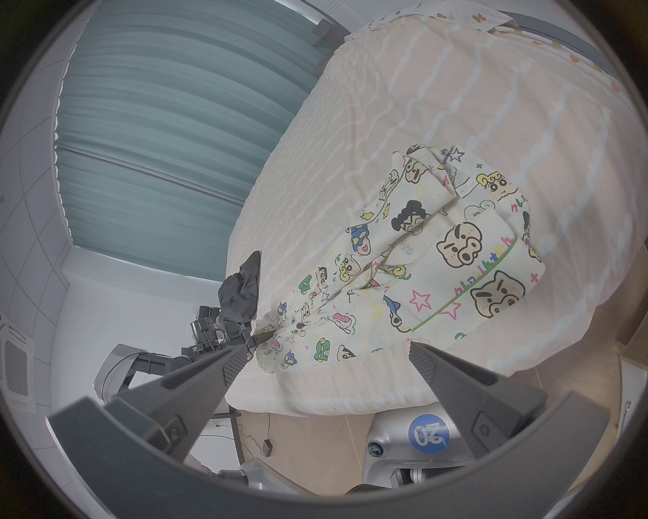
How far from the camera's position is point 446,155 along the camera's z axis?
0.641 feet

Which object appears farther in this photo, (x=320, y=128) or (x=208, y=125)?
(x=208, y=125)

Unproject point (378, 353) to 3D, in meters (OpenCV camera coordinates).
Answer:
(0.079, 0.133, 0.224)

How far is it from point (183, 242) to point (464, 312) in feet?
8.569

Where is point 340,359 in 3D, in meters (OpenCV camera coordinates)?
(0.026, 0.159, 0.255)

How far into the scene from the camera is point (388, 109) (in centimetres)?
29.1

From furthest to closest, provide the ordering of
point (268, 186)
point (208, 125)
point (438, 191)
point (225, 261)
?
1. point (225, 261)
2. point (208, 125)
3. point (268, 186)
4. point (438, 191)

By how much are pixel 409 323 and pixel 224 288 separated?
82.9 cm

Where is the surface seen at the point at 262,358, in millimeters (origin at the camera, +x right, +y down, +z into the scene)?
(-165, 266, 421)

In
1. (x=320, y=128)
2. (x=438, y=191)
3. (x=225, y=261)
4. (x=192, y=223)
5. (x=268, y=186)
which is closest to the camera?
(x=438, y=191)

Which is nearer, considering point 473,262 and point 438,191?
point 473,262

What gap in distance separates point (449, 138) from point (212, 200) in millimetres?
2011

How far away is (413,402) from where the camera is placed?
0.593 ft

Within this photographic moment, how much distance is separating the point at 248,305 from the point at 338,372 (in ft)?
1.526

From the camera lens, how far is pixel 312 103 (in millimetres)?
755

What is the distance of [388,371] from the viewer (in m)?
0.207

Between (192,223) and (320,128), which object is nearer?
(320,128)

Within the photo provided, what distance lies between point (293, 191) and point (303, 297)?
0.400m

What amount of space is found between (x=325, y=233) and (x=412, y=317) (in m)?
0.256

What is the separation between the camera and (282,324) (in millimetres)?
423

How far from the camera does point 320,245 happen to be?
0.389 metres

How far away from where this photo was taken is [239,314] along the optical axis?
605mm

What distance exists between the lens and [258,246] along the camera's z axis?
0.770m
